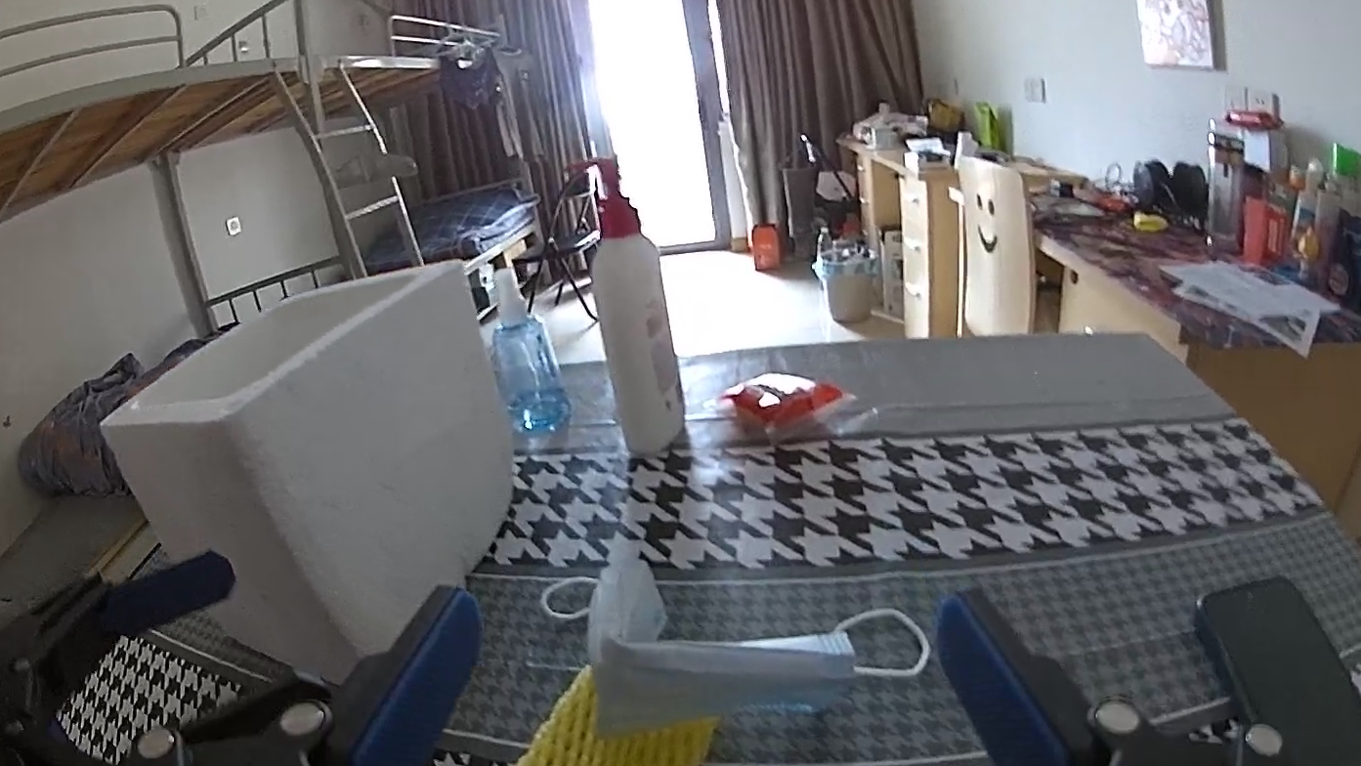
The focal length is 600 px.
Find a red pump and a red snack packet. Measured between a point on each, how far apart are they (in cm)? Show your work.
Red pump: pixel (639, 338), depth ≈ 36.4 cm
Red snack packet: pixel (786, 402), depth ≈ 39.2 cm
Offset across the image ≈ 10.1 cm
Depth offset = 39.2 - 36.4 = 2.8 cm
Distance = √(offset across the image² + depth offset²) = √(10.1² + 2.8²) = 10.5 cm
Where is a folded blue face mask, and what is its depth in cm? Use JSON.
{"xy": [722, 675], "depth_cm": 18.4}
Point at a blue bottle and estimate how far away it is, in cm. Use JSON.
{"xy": [527, 367], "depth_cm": 43.5}
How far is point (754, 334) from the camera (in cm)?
254.9
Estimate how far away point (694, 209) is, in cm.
372.9
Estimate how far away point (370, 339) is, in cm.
22.9
